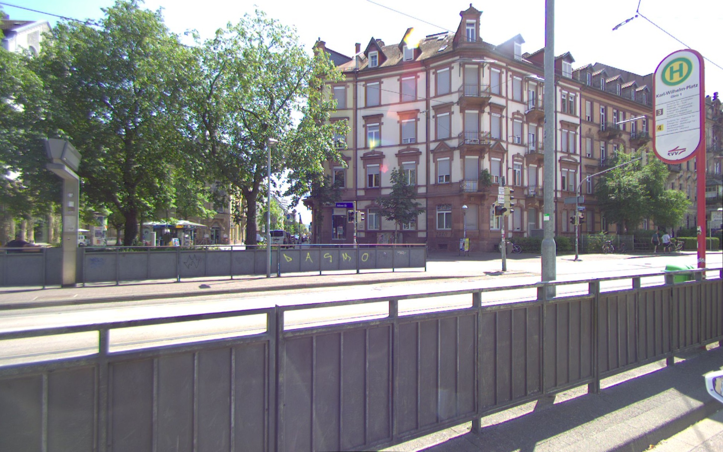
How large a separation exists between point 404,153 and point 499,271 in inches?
801

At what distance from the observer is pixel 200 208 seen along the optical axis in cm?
5067

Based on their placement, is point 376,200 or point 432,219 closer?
point 376,200

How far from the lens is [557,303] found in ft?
25.2

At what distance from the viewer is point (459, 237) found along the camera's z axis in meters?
26.9

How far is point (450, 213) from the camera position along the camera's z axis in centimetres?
3041

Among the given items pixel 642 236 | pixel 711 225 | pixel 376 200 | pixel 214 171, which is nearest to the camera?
pixel 214 171

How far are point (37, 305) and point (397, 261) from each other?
33.0 feet

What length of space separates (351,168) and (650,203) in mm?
26690

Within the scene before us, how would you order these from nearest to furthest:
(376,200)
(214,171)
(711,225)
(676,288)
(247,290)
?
(676,288), (247,290), (214,171), (376,200), (711,225)

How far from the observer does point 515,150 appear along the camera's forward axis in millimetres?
32484

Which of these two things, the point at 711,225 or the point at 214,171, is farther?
the point at 711,225

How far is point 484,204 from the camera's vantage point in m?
30.4

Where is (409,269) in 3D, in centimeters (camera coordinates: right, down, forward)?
(166, 143, 1356)

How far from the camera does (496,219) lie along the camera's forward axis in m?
31.3

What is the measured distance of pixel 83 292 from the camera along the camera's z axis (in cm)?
797

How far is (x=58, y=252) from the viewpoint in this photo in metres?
9.08

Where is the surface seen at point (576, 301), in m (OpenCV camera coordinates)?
(4.64, 1.53, 8.10)

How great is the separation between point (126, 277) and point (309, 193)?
2505 centimetres

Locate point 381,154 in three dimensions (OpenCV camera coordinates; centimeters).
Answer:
(158, -637, 3342)

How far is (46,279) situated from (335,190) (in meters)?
22.5

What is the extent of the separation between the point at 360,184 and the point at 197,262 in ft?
80.5

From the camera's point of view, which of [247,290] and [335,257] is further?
[335,257]
